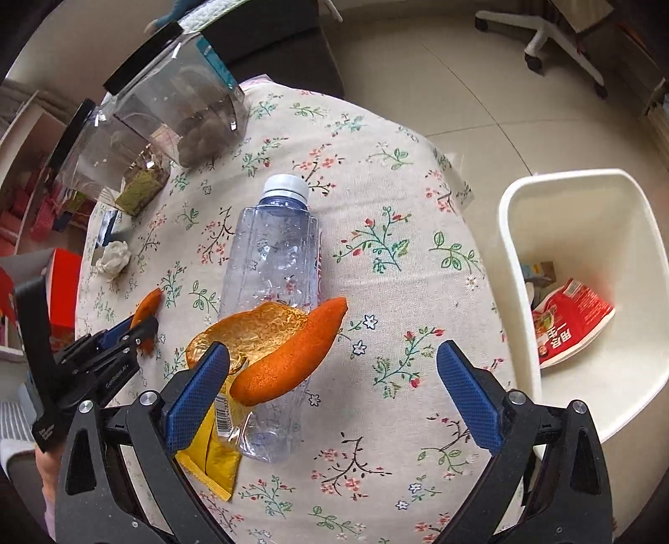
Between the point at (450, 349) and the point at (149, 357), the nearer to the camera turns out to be the point at (450, 349).
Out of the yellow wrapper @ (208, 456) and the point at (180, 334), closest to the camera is the yellow wrapper @ (208, 456).
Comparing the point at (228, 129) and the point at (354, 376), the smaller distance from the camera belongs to the point at (354, 376).
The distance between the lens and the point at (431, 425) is 5.2 inches.
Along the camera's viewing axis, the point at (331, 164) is 7.7 inches out.
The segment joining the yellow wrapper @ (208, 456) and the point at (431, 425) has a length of 6.6 inches.
